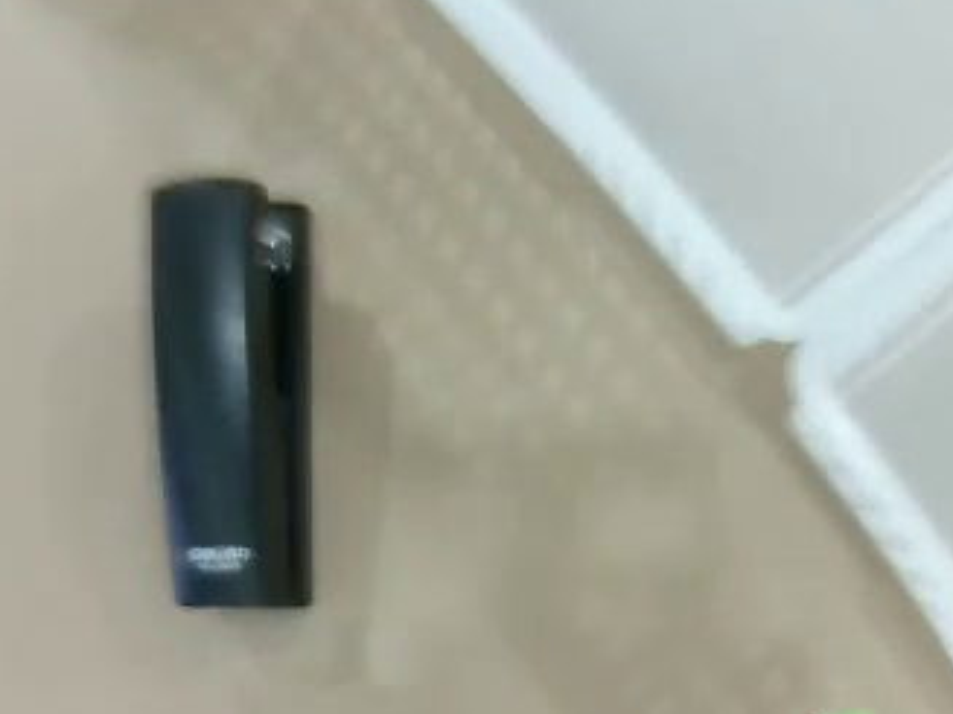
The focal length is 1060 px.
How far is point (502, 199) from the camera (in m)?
0.30
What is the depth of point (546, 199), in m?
0.30
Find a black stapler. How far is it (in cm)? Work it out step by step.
Position in the image: (228, 249)
Edges: (229, 178), (233, 604)
Apparent size = sqrt((233 - 229)^2 + (604 - 178)^2) = 426 px
True size: about 11.0 cm
Distance from the camera = focal length * true size / apparent size = 1060 * 11.0 / 426 = 27.4 cm
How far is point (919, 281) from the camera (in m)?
0.21
